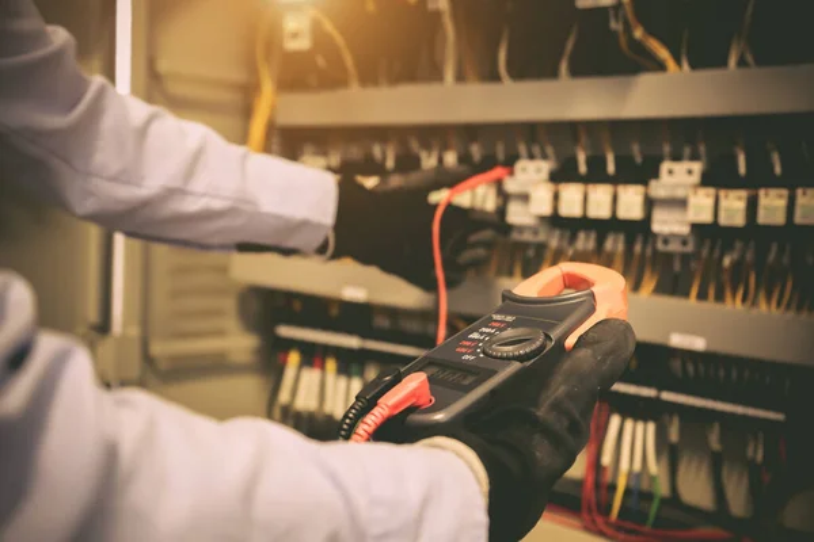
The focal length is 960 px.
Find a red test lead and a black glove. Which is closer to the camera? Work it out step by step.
Red test lead: at (395, 404), depth ≈ 74.4 cm
Black glove: at (409, 228), depth ≈ 115.8 cm
Depths: 74.4 < 115.8
Closer to the camera: red test lead
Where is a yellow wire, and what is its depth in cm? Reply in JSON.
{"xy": [263, 90], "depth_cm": 143.5}
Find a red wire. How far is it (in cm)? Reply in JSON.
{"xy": [437, 236], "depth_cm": 111.8}
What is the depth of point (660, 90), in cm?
108.9
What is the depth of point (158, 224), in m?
1.046
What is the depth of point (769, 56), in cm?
114.2
